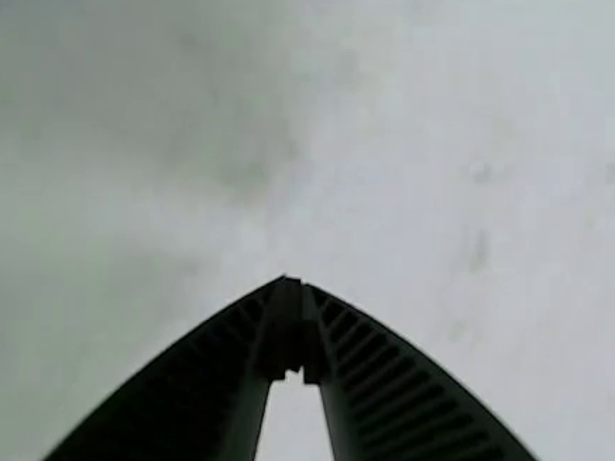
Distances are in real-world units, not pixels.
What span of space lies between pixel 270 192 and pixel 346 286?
0.095 ft

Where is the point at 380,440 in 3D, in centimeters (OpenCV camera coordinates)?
(1.0, 2.9, 9.0)

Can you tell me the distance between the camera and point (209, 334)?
0.113m

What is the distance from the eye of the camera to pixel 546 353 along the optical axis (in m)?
0.157

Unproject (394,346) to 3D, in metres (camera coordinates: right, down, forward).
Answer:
(0.015, 0.020, 0.110)

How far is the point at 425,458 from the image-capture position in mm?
86

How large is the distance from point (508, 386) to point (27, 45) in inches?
5.36

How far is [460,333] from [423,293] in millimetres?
14

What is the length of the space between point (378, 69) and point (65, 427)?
112 millimetres

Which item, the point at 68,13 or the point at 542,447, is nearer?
the point at 68,13

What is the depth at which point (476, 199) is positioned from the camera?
0.148 metres

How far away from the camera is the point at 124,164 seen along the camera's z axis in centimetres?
14.3

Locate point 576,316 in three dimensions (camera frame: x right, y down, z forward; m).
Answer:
(0.066, 0.021, 0.156)

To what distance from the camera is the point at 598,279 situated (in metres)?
0.154

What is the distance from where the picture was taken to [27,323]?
0.494 ft

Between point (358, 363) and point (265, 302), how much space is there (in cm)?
2.6

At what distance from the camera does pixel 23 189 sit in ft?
0.471

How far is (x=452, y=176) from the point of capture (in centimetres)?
14.6

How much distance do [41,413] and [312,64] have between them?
103 mm
